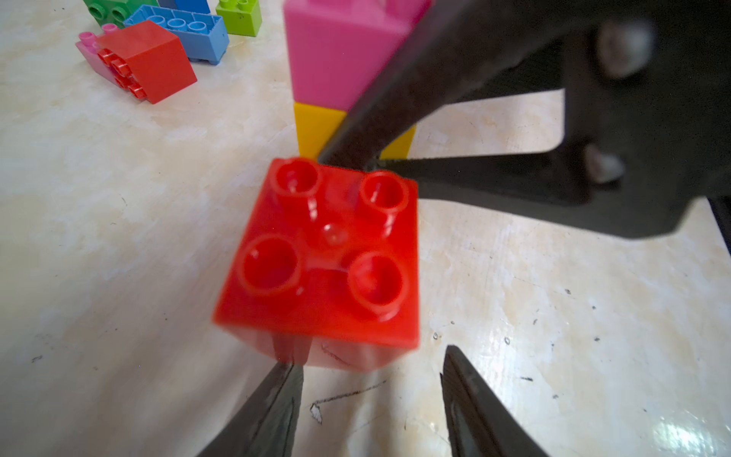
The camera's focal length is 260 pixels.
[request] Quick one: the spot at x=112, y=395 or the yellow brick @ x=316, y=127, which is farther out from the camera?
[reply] The spot at x=112, y=395
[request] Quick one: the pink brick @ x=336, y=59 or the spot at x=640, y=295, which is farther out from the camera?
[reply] The spot at x=640, y=295
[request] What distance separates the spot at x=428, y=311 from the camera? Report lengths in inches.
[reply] ~5.5 in
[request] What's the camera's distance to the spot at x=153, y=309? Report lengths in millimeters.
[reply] ~122 mm
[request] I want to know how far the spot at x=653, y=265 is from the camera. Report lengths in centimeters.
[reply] ~17.6 cm
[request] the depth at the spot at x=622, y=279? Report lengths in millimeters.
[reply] ~166 mm
